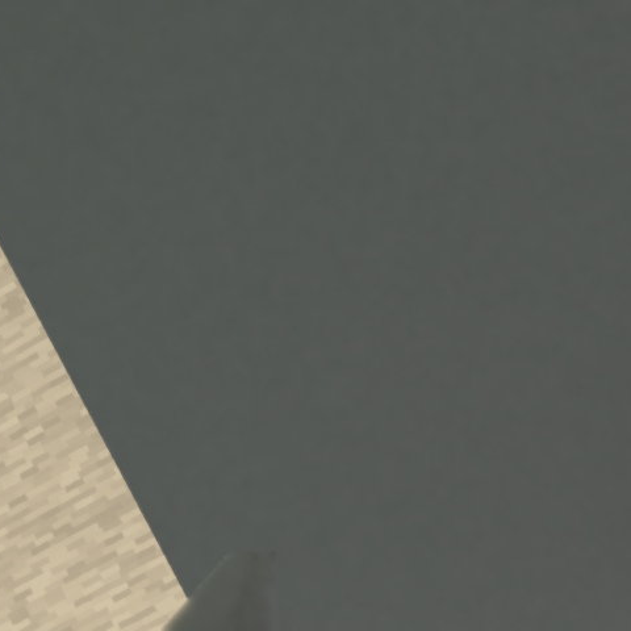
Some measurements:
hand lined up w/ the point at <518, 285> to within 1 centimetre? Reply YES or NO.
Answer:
NO
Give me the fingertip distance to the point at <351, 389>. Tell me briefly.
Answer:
The fingertips are 19.8 centimetres from the point at <351, 389>.
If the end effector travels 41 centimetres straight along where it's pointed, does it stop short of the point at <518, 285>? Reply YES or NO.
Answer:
NO
